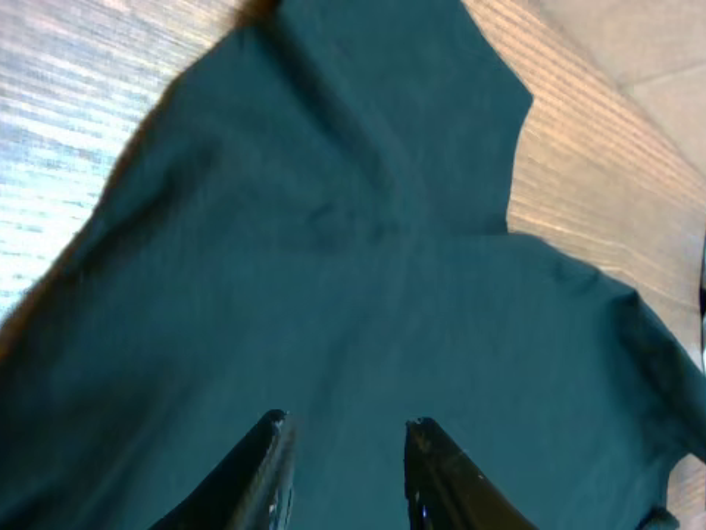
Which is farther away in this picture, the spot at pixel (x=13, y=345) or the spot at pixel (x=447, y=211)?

spot at pixel (x=447, y=211)

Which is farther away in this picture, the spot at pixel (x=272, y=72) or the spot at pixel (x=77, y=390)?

spot at pixel (x=272, y=72)

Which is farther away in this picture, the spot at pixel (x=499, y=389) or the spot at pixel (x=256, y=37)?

spot at pixel (x=499, y=389)

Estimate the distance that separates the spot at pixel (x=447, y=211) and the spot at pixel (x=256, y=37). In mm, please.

120

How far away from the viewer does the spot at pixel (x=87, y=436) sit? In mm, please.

128

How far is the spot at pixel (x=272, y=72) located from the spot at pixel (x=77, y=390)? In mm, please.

117

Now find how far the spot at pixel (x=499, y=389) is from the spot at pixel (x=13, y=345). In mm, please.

233

